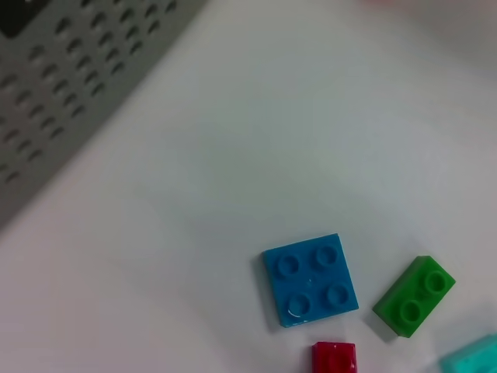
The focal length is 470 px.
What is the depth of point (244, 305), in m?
0.192
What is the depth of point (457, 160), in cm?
21.1
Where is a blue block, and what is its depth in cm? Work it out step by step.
Position in the image: (311, 280)
Edges: (298, 242), (320, 319)
Size in the image = sqrt((320 - 298)**2 + (319 - 242)**2) = 80 px
Physical size ~ 3.1 cm
Distance = focal length * physical size / size in the image = 470 * 3.1 / 80 = 18.2 cm
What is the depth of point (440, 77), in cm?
21.8
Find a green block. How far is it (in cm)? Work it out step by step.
Position in the image: (413, 295)
Edges: (389, 325), (439, 266)
Size in the image = sqrt((439 - 389)**2 + (325 - 266)**2) = 77 px
Physical size ~ 3.2 cm
Distance = focal length * physical size / size in the image = 470 * 3.2 / 77 = 19.5 cm
